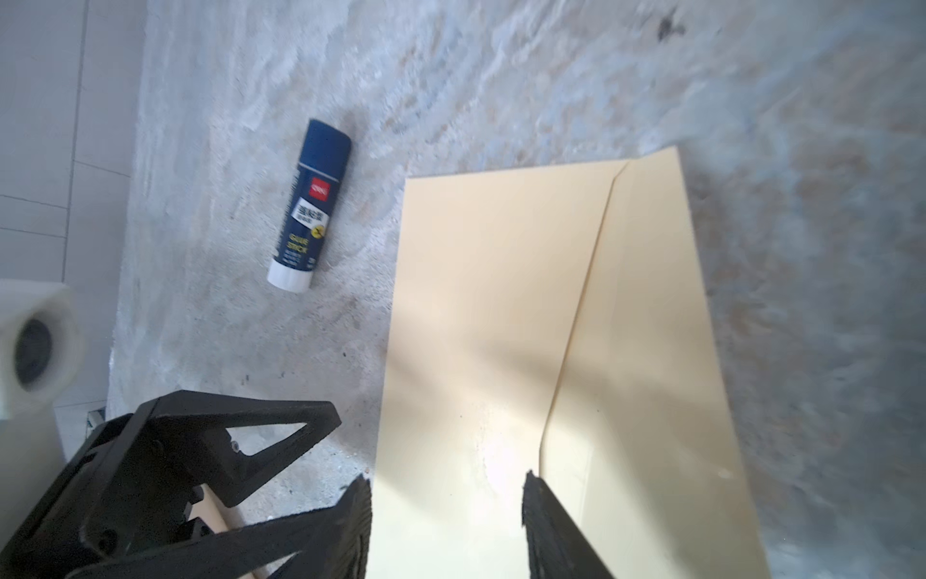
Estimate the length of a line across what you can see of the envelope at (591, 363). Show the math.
Physical span ≈ 14.7 cm
Edge pixels: (386, 364), (717, 363)
Apparent span = sqrt((717 - 386)^2 + (364 - 363)^2) = 331 px
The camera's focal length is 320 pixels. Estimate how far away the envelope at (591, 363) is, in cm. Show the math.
Depth = focal length * physical span / apparent span = 320 * 14.7 / 331 = 14.2 cm
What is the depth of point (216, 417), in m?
0.149
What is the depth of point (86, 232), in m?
0.460
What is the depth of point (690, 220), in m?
0.113
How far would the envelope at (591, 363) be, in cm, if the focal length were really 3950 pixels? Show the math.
Depth = focal length * physical span / apparent span = 3950 * 14.7 / 331 = 175.4 cm
